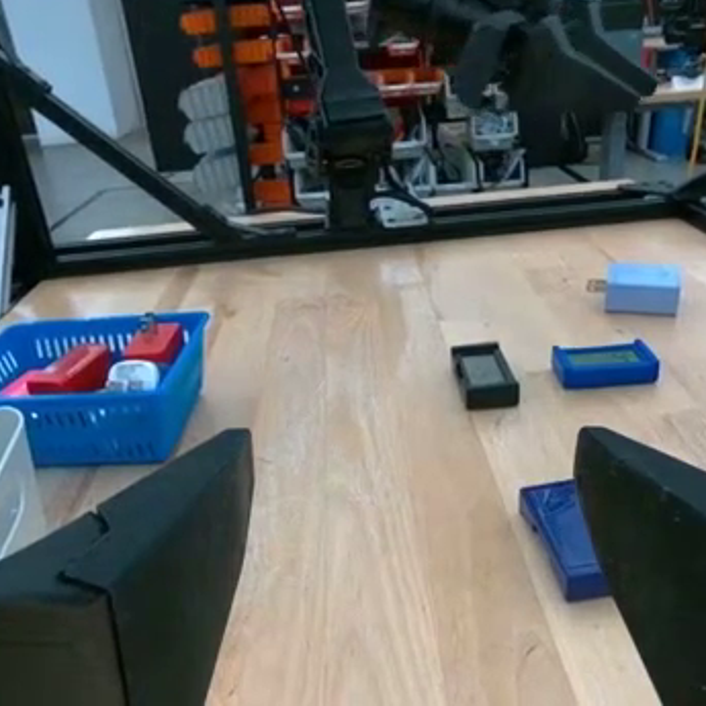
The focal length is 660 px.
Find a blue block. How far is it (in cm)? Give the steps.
Pixel: (547, 502)
Endpoints: (543, 486), (580, 601)
Apparent span = sqrt((580 - 543)^2 + (601 - 486)^2) = 121 px
True span ≈ 5.7 cm
Distance from the camera = focal length * true span / apparent span = 660 * 5.7 / 121 = 31.1 cm
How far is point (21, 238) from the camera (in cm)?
71.2
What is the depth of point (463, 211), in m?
0.770
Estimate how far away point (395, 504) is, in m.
0.348
